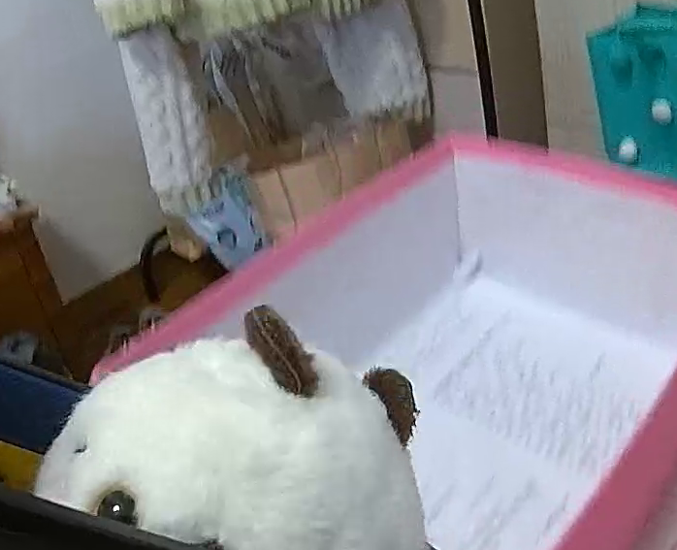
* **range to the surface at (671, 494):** 0.333 metres
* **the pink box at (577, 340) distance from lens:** 0.438 metres
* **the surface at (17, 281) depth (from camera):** 1.251 metres
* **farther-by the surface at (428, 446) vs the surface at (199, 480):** 0.272 metres
